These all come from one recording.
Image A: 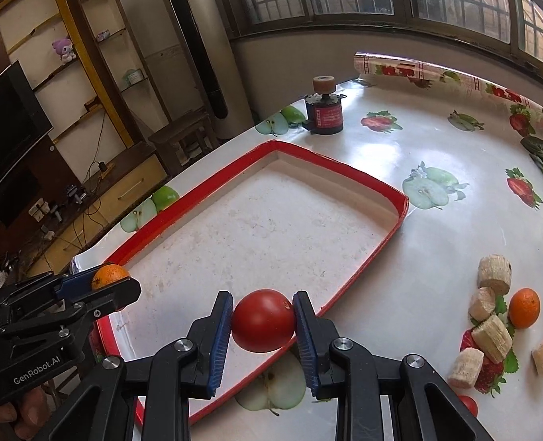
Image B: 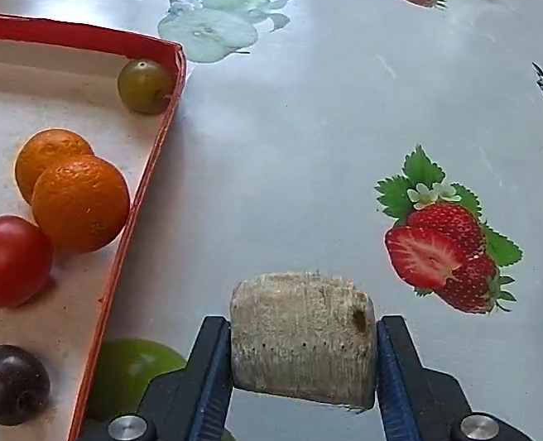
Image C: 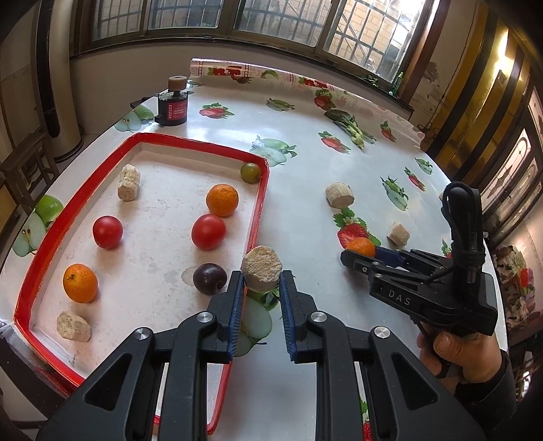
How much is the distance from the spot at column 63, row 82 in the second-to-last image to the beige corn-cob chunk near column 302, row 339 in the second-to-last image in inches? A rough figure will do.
8 in

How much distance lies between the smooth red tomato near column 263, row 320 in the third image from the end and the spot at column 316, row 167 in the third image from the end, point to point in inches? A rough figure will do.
9 in

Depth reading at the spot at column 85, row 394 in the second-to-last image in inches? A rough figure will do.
6 in

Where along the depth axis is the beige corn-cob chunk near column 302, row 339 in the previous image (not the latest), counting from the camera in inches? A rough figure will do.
4 in

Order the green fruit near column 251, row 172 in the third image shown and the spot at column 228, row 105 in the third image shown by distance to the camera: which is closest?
the green fruit near column 251, row 172 in the third image shown

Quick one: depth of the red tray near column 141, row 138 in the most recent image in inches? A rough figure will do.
10 in

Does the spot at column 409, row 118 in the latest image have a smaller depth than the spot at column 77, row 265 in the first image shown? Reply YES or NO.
NO

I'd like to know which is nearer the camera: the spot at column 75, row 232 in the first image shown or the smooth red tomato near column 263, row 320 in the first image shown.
the smooth red tomato near column 263, row 320 in the first image shown

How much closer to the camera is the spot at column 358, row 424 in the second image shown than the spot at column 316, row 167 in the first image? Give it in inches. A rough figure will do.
4 in

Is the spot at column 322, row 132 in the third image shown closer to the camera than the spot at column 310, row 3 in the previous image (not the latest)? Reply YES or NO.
NO

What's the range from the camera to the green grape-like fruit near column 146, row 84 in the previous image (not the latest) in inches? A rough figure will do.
9 in

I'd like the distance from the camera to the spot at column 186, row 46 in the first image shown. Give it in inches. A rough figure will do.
55 in

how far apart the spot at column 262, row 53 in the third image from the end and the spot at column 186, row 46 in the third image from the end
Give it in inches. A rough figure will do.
23 in

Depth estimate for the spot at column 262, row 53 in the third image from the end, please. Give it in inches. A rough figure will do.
63 in

